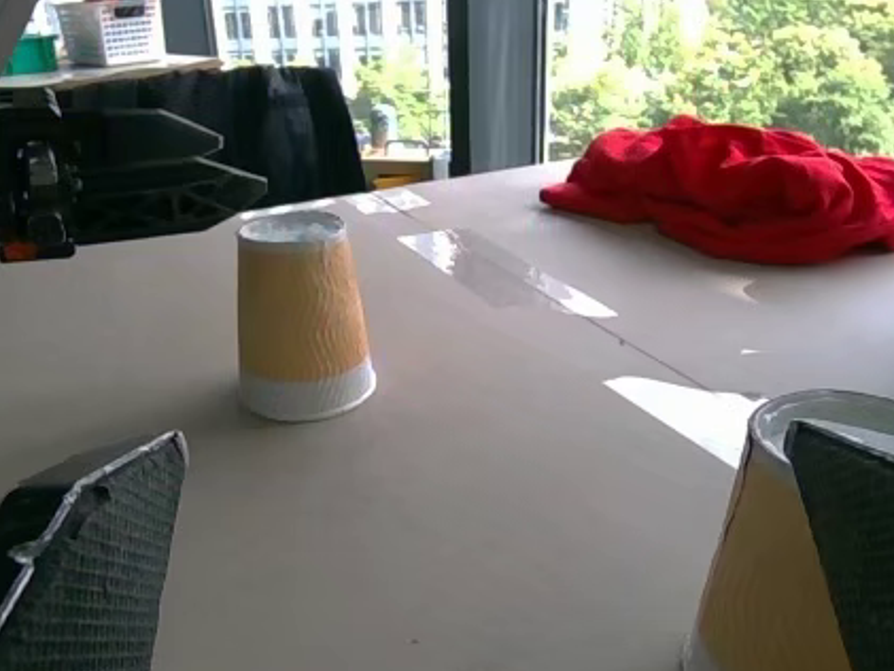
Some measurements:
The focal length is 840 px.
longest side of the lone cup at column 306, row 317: 9.8 cm.
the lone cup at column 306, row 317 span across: 5.9 cm.
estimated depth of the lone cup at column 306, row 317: 37.1 cm.
